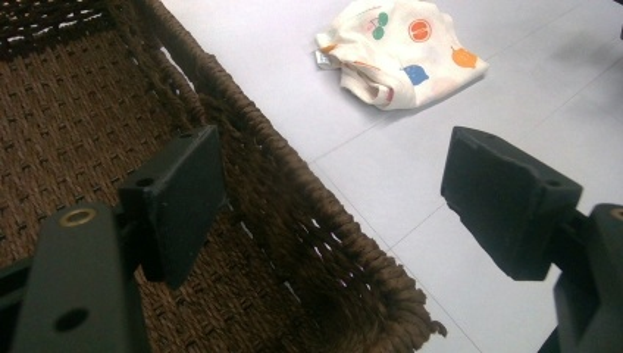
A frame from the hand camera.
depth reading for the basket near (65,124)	25.2 centimetres
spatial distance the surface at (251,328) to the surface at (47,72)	28.2 centimetres
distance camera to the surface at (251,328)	19.1 centimetres
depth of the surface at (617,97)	35.1 centimetres
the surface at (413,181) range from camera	26.0 centimetres
